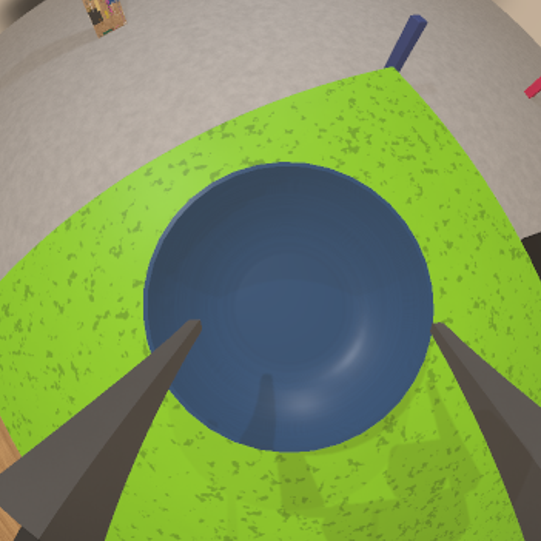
<question>What's the distance to the bowl at [290, 305] from the camera position? (Unit: centimeters) Tell me briefly.</question>
<answer>The estimated depth of the bowl at [290, 305] from the camera is 19 cm.</answer>
<question>Please tell me the depth of the point at [208, 30] as seen from the camera. (Unit: centimeters) Tell me briefly.</question>
<answer>The depth of the point at [208, 30] is 138 cm.</answer>
<question>i need the depth for the point at [187, 174]
(Unit: centimeters) Tell me briefly.</question>
<answer>Relative to the camera, the point at [187, 174] sits at a depth of 21 cm.</answer>
